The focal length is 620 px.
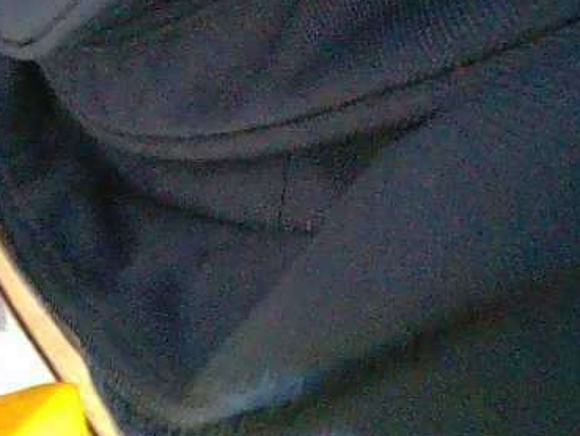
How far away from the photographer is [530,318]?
0.264 feet

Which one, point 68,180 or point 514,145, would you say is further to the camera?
point 68,180

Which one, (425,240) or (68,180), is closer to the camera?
(425,240)

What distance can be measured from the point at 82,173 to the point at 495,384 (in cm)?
12.3

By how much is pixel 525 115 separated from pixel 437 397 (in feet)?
0.131

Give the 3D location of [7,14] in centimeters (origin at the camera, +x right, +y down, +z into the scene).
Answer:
(-7.1, -5.1, 15.0)

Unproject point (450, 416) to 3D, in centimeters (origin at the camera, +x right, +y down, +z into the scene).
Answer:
(2.2, 2.7, 8.6)

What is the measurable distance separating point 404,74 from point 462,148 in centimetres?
1.6

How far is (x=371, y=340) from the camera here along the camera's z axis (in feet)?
0.295

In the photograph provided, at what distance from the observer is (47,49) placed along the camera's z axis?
0.145 metres

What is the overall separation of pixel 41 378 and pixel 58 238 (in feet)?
0.740

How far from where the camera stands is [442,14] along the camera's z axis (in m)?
0.086

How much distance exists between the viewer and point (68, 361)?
1.082 ft

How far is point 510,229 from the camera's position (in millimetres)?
78

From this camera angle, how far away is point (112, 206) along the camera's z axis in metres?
0.157

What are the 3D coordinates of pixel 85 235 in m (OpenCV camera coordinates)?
(-0.050, 0.004, 0.151)

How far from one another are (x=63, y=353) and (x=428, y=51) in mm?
299

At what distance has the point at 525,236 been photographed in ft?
0.255

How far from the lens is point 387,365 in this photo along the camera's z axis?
0.091 metres

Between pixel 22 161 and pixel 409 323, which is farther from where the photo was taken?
pixel 22 161

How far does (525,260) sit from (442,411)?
0.025m
